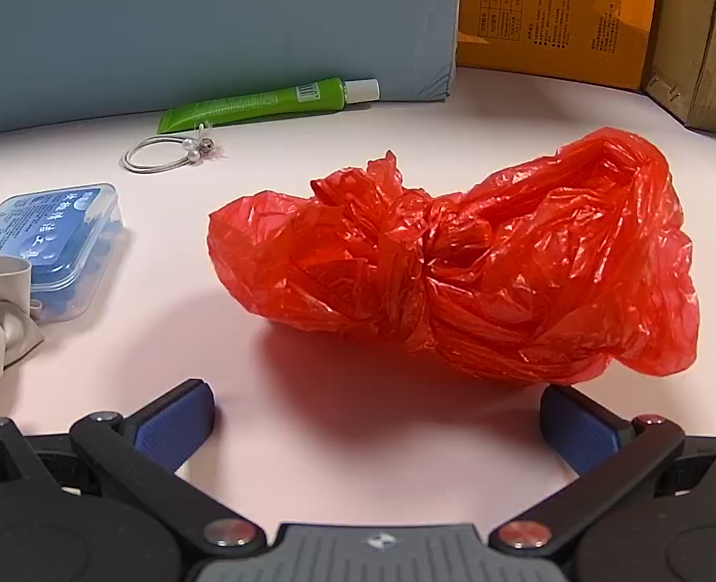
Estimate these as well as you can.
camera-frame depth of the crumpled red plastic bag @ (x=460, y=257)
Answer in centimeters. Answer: about 12.0 centimeters
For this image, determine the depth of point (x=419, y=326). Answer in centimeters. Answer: about 12.5 centimeters
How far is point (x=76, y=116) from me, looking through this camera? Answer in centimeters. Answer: about 33.4 centimeters
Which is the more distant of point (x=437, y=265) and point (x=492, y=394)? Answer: point (x=492, y=394)
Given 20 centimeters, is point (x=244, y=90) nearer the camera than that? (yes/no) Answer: no
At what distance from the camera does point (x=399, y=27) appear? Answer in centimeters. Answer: about 30.2 centimeters
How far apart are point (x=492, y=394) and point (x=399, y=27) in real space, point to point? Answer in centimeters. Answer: about 25.8 centimeters
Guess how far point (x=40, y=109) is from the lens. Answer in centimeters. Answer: about 32.7 centimeters
